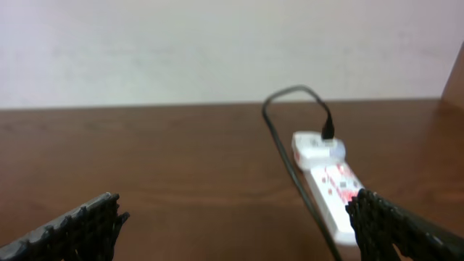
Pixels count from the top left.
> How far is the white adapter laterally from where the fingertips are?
right by 14.1 centimetres
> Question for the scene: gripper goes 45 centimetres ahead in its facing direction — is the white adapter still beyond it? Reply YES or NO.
NO
